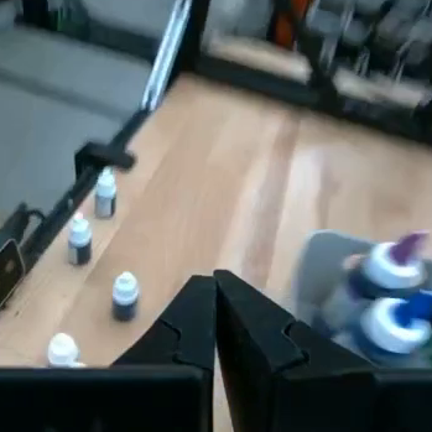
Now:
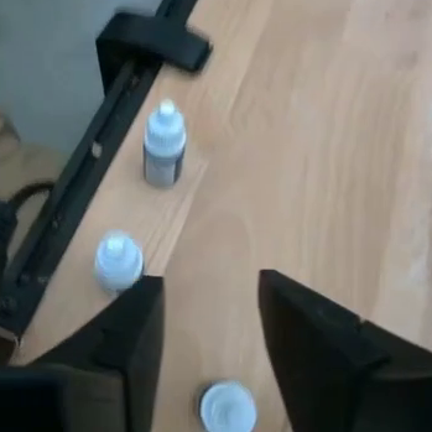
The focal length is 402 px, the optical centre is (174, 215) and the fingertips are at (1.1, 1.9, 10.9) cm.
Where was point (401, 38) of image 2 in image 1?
[239, 162]
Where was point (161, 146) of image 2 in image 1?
[104, 191]
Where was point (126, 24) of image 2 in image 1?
[93, 147]
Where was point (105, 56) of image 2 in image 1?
[79, 162]
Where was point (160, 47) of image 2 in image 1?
[110, 157]
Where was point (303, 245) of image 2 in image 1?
[178, 245]
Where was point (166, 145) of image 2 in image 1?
[106, 190]
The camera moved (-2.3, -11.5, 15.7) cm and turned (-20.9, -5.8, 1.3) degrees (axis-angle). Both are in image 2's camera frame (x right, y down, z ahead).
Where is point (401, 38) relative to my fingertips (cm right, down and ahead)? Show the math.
Same point in image 1: (239, 162)
Lens distortion: small
Without the rotation = (239, 162) rotated by (20.9, 5.8, -1.3) degrees = (290, -8)
Disparity in x = 290 - 401 = -111 px
Pixels from centre = 290 - 174 = 116 px
Depth = (focal length * move right - pixels from centre * move ahead) / disparity = (402 * (-2.3) - 116 * 15.7) / (-111) = (-924.6 - 1821.2) / (-111) = -2745.8 / (-111) = 24.7 cm
Right of the camera ≈ 14.1 cm
Down from the camera ≈ -10.9 cm
Offset = (right, down, depth) - fingertips = (14.1, -10.9, 24.7) - (1.1, 1.9, 10.9) = (13.0, -12.8, 13.8) cm
Between the fingers? no
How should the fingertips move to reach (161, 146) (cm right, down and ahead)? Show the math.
Same point in image 1: (104, 191)
Lens distortion: small
Without the rotation = (104, 191) rotated by (20.9, 5.8, -1.3) degrees = (139, 36)
Disparity in y = 36 - 146 = -110 px
Pixels from centre = 36 - 215 = -179 px
Depth = (focal length * move down - pixels from centre * move ahead) / disparity = (402 * (-11.5) - (-179) * 15.7) / (-110) = (-4623 - (-2810.3)) / (-110) = -1812.7 / (-110) = 16.5 cm
Right of the camera = (x - centre x) * depth / focal length = (161 - 174) * 16.5 / 402 = -0.5 cm
Down from the camera = (y - centre y) * depth / focal length = (146 - 215) * 16.5 / 402 = -2.8 cm
Offset = (right, down, depth) - fingertips = (-0.5, -2.8, 16.5) - (1.1, 1.9, 10.9) = (-1.6, -4.7, 5.6) cm
Between the fingers? no
